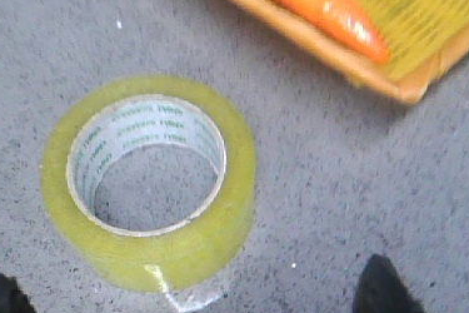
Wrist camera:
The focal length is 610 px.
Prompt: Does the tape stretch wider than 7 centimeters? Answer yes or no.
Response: Yes

